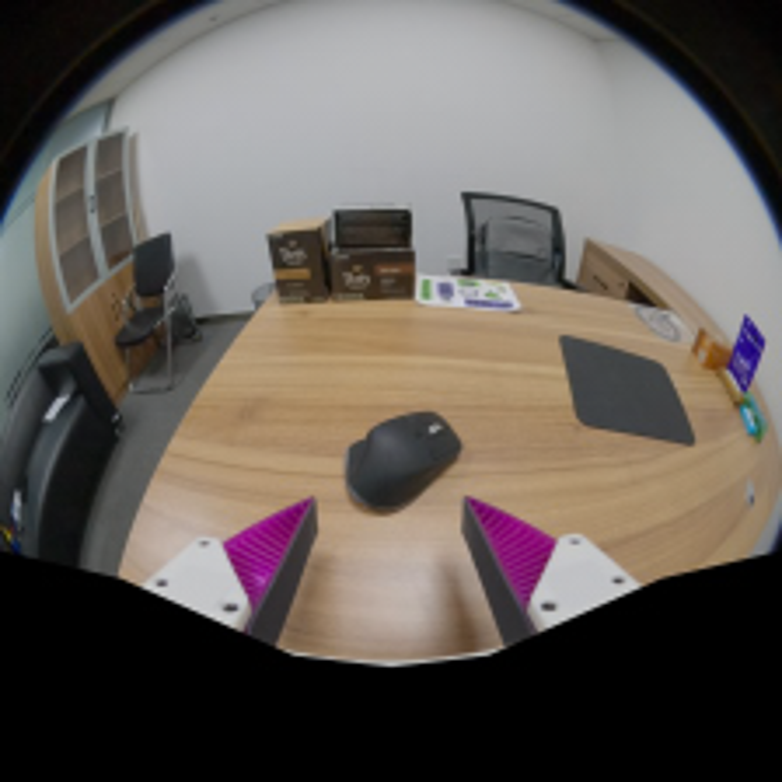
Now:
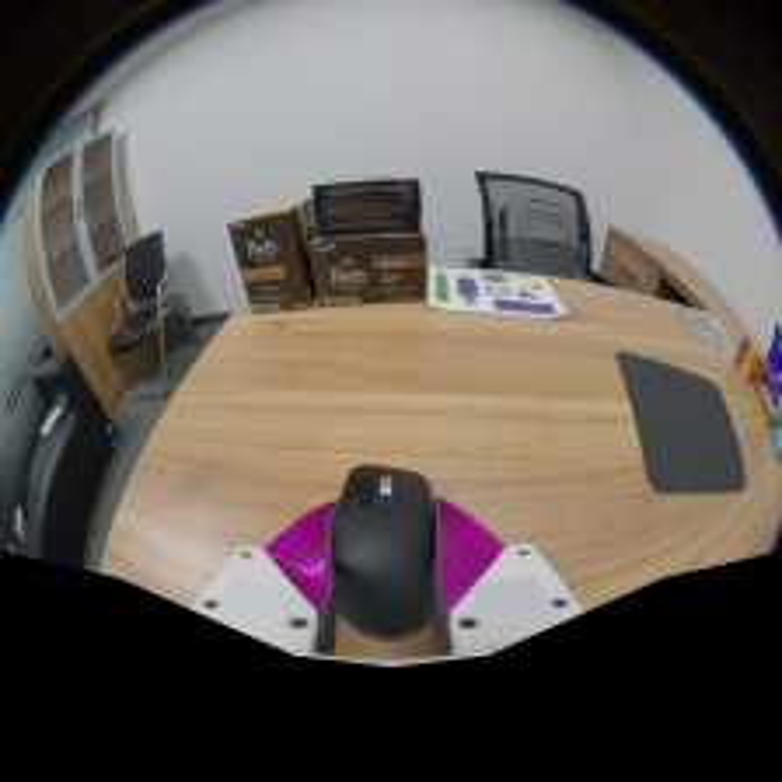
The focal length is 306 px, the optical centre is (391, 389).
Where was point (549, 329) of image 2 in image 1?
[506, 319]
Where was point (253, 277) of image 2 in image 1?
[283, 276]
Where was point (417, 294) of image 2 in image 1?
[406, 294]
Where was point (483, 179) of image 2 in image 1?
[468, 198]
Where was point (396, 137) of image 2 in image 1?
[393, 156]
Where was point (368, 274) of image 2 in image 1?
[371, 277]
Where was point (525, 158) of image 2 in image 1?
[511, 176]
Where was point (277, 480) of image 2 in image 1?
[312, 405]
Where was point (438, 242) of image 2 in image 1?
[427, 255]
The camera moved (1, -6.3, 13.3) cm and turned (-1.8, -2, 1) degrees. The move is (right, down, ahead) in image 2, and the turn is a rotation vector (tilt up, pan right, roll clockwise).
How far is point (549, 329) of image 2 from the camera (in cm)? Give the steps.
Match in image 1: (506, 319)
Lens distortion: too large to triangulate
Depth by eye ≈ 35.2 cm
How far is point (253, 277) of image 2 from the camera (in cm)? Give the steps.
Match in image 1: (283, 276)
Lens distortion: too large to triangulate
Depth by eye ≈ 36.8 cm
